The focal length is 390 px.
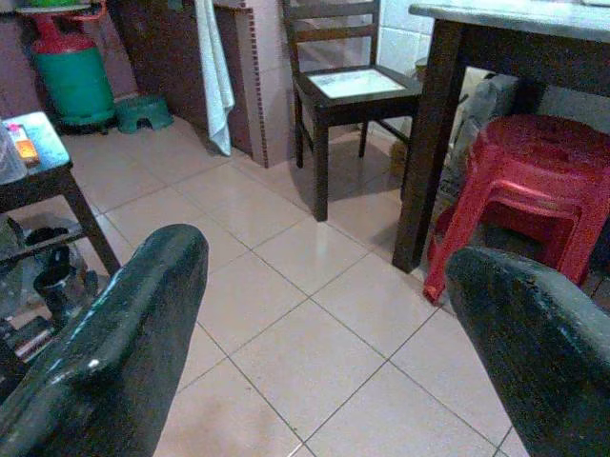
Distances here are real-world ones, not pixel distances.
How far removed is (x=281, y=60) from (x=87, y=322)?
1470 millimetres

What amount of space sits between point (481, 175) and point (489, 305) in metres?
0.820

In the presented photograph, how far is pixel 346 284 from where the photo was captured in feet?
3.641

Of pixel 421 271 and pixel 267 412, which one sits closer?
pixel 267 412

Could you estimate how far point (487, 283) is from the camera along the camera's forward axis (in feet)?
0.280

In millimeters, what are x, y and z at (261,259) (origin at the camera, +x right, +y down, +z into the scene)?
(-145, 99, 1186)

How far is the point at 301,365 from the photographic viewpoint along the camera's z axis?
913 mm

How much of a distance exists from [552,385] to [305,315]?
0.980 meters

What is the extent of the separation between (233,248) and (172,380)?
1165 millimetres

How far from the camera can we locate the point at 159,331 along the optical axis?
0.228ft

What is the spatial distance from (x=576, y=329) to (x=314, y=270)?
109.5 centimetres

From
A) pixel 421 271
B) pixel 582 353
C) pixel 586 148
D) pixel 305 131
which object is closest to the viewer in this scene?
pixel 582 353

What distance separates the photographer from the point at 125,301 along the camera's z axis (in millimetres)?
66

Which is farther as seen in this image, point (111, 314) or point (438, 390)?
point (438, 390)

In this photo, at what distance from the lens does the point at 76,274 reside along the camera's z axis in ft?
2.993

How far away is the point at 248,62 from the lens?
53.70 inches

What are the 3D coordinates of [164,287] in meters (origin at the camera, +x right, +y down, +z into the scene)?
(-0.027, 0.011, 0.073)

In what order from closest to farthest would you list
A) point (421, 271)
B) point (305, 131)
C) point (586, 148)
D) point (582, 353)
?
point (582, 353) → point (586, 148) → point (421, 271) → point (305, 131)

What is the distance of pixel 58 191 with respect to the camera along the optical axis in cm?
86.2

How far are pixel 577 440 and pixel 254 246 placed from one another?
1189 mm

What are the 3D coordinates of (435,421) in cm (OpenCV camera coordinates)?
(26.4, 40.8, 81.0)

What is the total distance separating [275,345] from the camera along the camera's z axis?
95.4 cm

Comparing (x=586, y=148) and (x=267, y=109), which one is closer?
(x=586, y=148)
